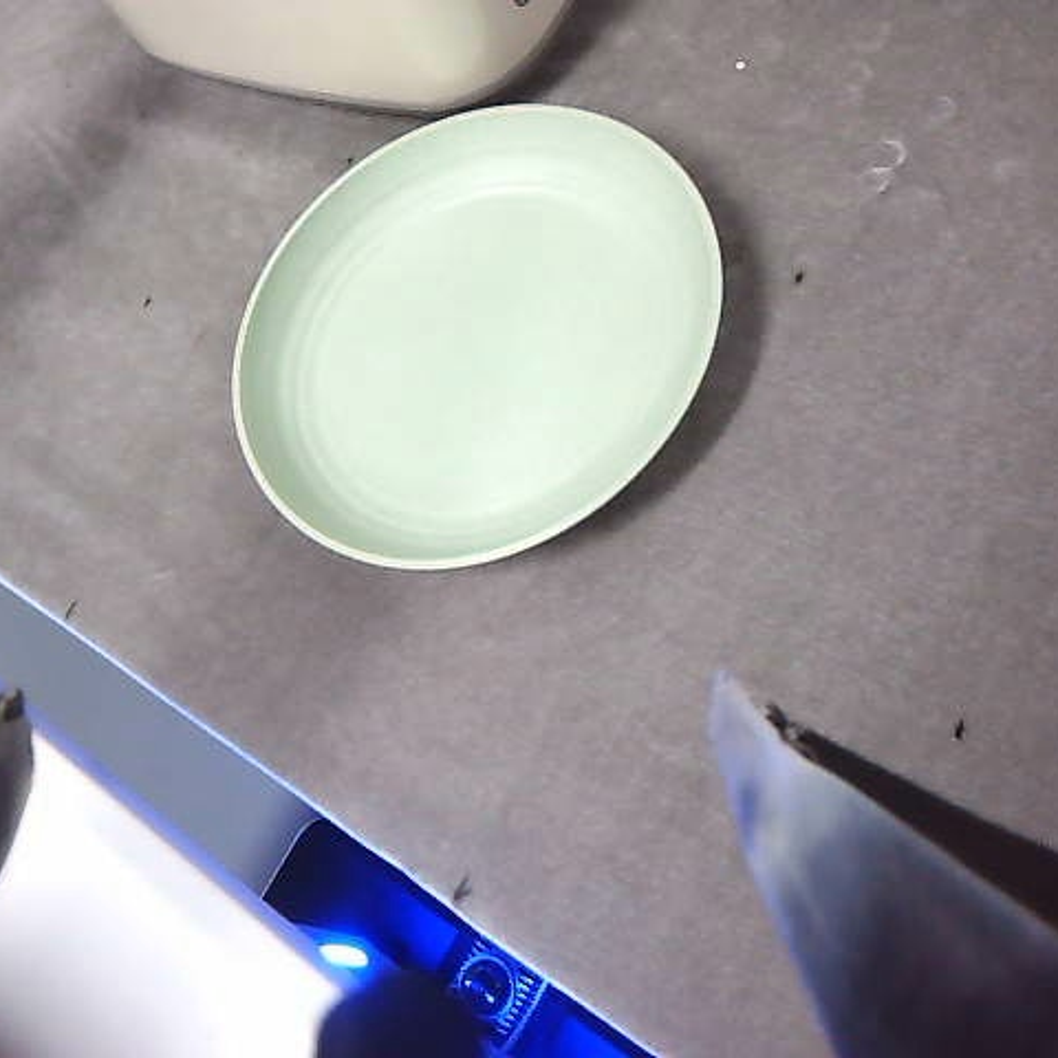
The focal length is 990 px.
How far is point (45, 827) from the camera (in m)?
0.414
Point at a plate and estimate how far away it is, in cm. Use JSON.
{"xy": [477, 331], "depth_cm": 40.1}
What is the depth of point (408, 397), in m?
0.406
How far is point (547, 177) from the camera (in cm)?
40.3
